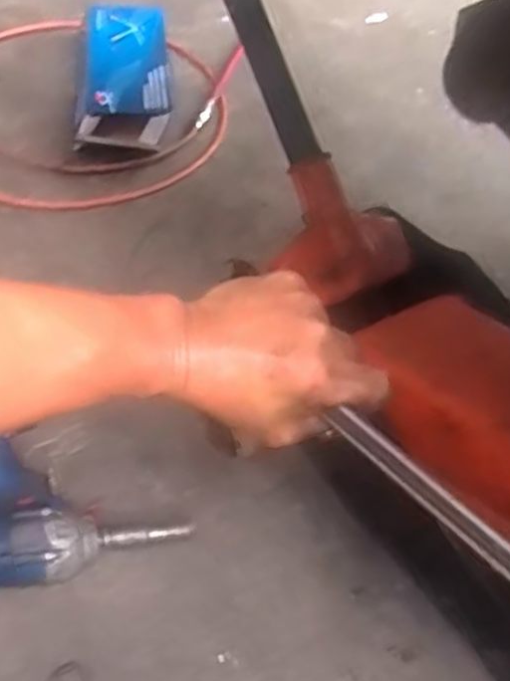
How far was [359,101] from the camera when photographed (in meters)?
1.22

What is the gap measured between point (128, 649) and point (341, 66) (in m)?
1.00

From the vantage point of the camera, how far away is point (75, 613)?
0.63 m

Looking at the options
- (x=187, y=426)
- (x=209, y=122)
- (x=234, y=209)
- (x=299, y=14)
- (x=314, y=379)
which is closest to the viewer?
(x=314, y=379)

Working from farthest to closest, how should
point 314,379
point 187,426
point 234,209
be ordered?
point 234,209 → point 187,426 → point 314,379

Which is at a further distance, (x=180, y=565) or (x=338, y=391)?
(x=180, y=565)

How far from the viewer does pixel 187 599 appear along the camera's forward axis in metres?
0.65

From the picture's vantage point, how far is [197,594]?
658 millimetres

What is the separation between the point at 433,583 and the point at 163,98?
0.74 m

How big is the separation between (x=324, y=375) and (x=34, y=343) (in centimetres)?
13.9

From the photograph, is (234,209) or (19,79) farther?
(19,79)

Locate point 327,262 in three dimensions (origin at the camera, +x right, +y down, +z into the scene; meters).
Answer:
(0.064, -0.072, 0.716)

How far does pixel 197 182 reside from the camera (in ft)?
3.41

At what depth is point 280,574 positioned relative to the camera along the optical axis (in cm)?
68.2

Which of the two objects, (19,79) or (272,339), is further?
(19,79)

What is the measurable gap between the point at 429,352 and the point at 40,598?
387mm

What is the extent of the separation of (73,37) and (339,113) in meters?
0.46

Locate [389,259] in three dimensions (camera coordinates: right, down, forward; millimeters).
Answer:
(121, -76, 727)

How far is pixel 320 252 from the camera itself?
0.71m

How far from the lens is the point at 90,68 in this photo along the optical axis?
1102mm

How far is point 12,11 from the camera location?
4.409 feet

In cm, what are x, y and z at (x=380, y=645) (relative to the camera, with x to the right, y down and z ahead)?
(9.9, 25.1, 65.4)

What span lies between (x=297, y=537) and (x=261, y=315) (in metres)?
0.37
